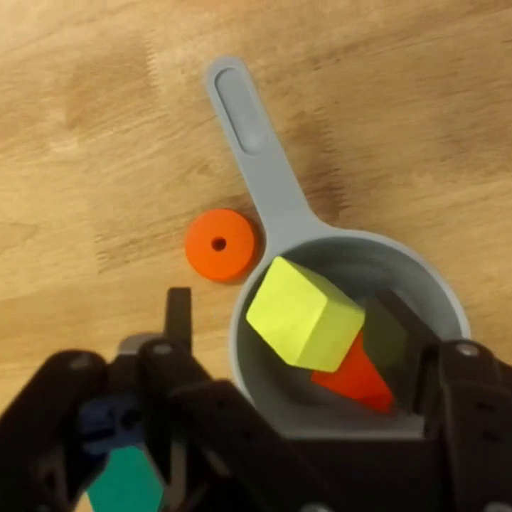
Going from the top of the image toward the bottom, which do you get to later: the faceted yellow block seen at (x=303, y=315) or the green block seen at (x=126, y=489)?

the green block

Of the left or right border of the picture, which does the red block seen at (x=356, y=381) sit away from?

left

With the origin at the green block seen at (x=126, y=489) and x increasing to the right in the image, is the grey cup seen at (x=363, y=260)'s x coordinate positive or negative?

positive

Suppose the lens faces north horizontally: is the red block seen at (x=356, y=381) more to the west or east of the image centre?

east

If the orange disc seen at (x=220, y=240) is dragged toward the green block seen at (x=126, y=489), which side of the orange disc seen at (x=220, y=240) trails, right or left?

right

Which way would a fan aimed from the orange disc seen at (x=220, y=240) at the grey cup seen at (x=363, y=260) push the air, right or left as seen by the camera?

right

